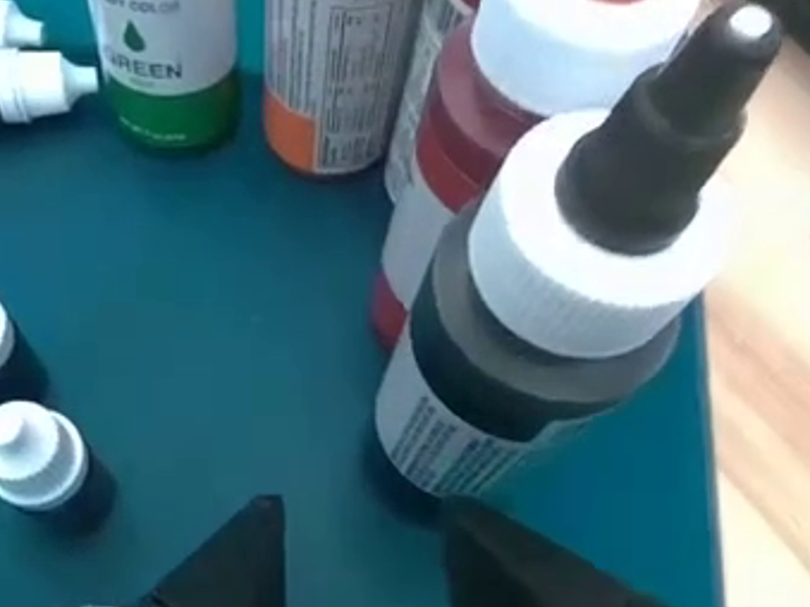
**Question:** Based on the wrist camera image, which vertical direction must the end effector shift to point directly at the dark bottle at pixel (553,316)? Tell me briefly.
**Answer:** In the picture, up.

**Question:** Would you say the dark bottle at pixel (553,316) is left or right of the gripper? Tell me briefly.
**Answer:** Looks like right.

